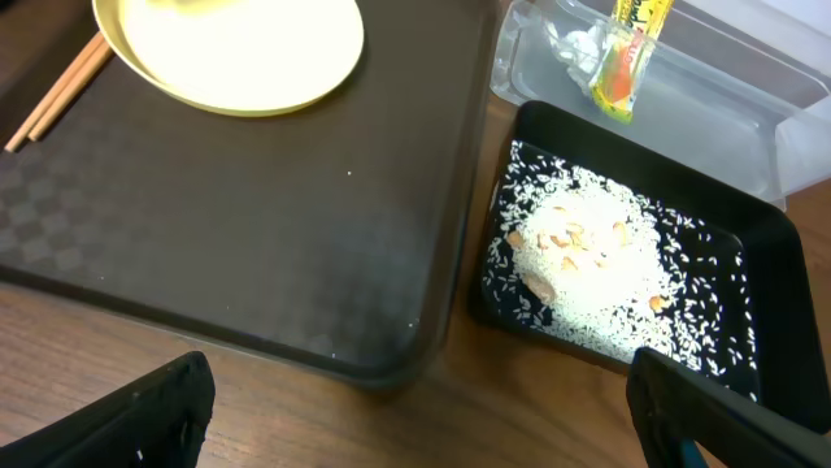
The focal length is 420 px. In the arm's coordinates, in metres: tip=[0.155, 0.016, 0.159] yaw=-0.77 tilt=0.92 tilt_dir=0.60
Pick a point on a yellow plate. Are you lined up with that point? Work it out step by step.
Yellow plate: pixel (247, 57)
Where the gripper would land, going straight down: (335, 419)
Error right in the image ≈ -0.093 m
Error up in the image ≈ 0.254 m
Image right, in the arm's axes = (cos(yaw), sin(yaw)) = (cos(-0.77), sin(-0.77)) = (0.718, -0.696)
Image up, in the arm's axes = (-sin(yaw), cos(yaw)) = (0.696, 0.718)
Move = error right × image right + error up × image up = -0.093 × (0.718, -0.696) + 0.254 × (0.696, 0.718) = (0.110, 0.247) m
New position = tip + move = (0.155, 0.016) + (0.110, 0.247) = (0.265, 0.263) m
Distance to move = √(0.110² + 0.247²) = 0.270 m
Lined up (within 0.02 m)? 0.270 ≥ 0.02, so no
